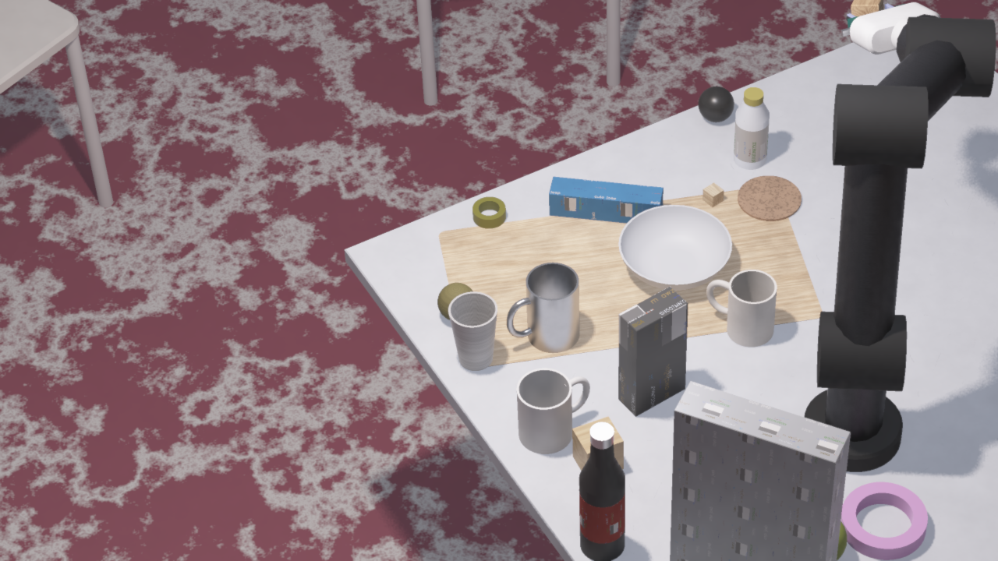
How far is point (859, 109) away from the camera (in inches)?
115.52

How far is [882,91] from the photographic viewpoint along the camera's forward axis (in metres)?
2.949

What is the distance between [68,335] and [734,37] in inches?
60.63

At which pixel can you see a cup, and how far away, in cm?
[474, 329], 329.9 cm

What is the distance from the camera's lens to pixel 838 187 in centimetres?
361.6

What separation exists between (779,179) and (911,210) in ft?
0.679

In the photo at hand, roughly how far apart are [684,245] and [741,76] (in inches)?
56.11

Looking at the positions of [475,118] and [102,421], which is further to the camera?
[475,118]

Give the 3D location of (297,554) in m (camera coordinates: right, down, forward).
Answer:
(-0.346, 0.471, 4.062)

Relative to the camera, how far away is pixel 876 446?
3210 mm

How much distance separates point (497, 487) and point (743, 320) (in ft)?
3.020

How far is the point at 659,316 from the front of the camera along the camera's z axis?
3197 mm

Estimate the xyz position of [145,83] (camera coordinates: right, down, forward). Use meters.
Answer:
(-0.739, -0.411, 4.940)

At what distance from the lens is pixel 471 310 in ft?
11.031

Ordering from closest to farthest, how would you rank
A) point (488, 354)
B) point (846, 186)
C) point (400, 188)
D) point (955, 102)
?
1. point (846, 186)
2. point (488, 354)
3. point (955, 102)
4. point (400, 188)

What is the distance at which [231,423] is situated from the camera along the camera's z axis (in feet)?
14.025

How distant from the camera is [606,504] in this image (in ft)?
9.991

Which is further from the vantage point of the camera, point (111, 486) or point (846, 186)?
point (111, 486)
